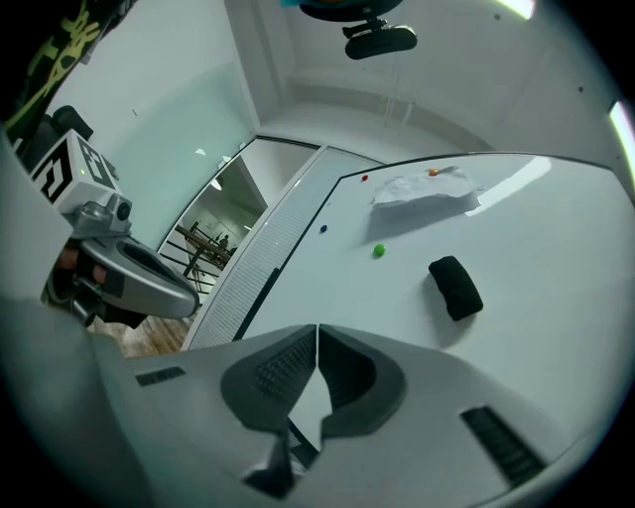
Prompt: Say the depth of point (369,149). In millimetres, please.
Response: 976 mm.

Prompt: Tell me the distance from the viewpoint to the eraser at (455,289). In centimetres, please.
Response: 17.8 cm.

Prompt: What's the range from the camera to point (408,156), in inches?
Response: 36.9 in.

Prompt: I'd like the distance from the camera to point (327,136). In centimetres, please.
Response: 106.4 cm.

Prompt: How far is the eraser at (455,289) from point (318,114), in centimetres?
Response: 172.1 cm.

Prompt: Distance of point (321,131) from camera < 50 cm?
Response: No.

